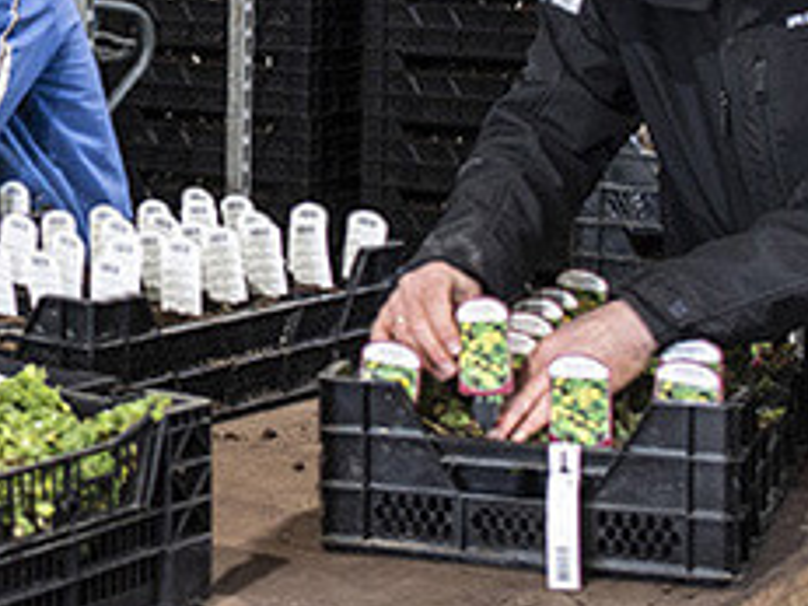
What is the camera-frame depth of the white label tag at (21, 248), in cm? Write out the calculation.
Edges: (16, 211), (16, 284)
Actual size across the view ≈ 10.8 cm
Size in the image = 284 − 211 = 73 px
Focal length ≈ 2340 px
Depth = focal length × actual size / size in the image = 2340 × 10.8 / 73 = 346.2 cm
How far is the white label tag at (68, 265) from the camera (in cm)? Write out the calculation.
Edges: (66, 231), (66, 297)
Actual size across the view ≈ 9.4 cm
Size in the image = 297 − 231 = 66 px
Depth = focal length × actual size / size in the image = 2340 × 9.4 / 66 = 333.3 cm
